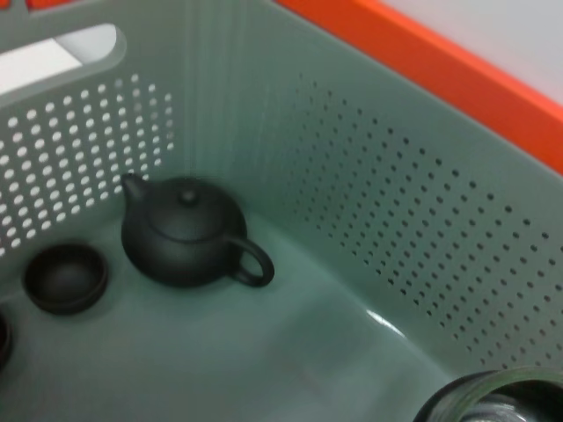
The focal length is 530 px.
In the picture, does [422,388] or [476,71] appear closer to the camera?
[476,71]

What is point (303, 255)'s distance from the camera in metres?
0.384

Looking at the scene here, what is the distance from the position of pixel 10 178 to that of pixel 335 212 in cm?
18.8

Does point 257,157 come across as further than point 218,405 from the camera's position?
Yes

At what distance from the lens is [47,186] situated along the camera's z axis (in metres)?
0.313

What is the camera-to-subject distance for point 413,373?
0.339 meters

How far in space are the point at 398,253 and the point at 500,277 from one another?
0.060 metres

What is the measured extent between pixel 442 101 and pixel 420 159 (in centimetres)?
3.4

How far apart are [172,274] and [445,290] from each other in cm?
16.4

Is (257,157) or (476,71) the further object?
(257,157)

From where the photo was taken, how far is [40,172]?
0.303 meters

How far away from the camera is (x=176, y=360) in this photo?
0.321 meters

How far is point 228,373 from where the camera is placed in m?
0.321

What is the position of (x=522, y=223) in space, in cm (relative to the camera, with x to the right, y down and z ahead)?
(11.3, 0.5, 25.8)

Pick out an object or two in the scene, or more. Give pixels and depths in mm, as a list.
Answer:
- small black teapot (186, 233): 324 mm

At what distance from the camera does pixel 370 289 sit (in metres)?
0.357

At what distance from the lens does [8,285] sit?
33.1 cm

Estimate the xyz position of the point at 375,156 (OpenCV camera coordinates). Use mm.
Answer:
(49, -32, 294)
